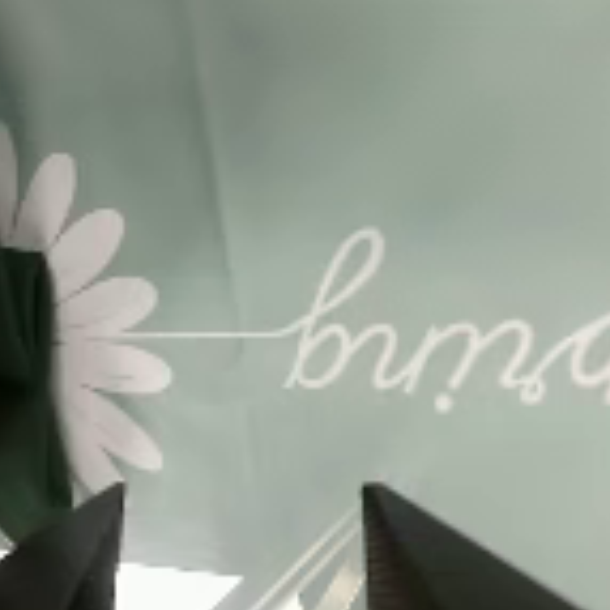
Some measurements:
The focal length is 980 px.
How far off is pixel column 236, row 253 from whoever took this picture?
24.5 centimeters
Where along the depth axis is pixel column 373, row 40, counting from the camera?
21.6 centimeters
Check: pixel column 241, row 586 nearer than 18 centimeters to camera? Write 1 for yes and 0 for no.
0
